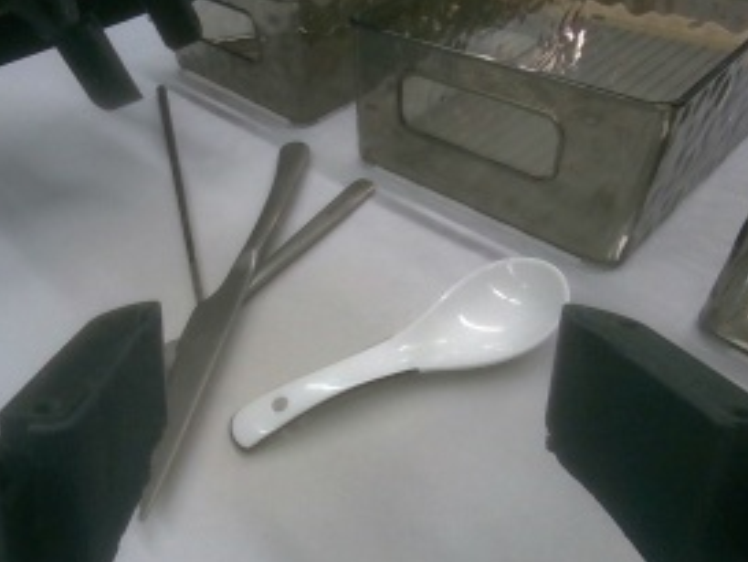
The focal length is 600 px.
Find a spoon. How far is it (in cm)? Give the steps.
Pixel: (491, 319)
Edge pixels: (236, 443), (562, 280)
Size in pixels = sqrt((562 - 236)**2 + (443 - 280)**2) = 364 px
Physical size ~ 13.7 cm
Distance from the camera = focal length * physical size / size in pixels = 600 * 13.7 / 364 = 22.6 cm
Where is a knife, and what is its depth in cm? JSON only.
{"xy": [212, 316], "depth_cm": 24.7}
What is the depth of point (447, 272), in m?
0.265
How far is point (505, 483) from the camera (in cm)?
19.3
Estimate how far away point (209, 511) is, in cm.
19.6
